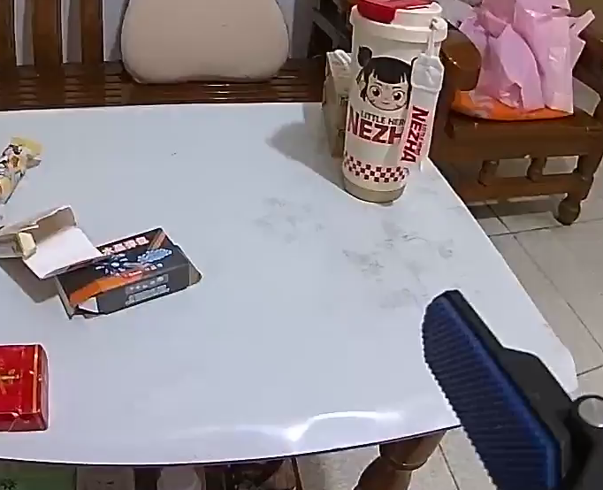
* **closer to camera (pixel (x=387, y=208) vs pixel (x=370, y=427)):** pixel (x=370, y=427)
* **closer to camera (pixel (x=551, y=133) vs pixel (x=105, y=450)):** pixel (x=105, y=450)
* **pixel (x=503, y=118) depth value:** 118 cm
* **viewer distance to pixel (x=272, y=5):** 128 cm
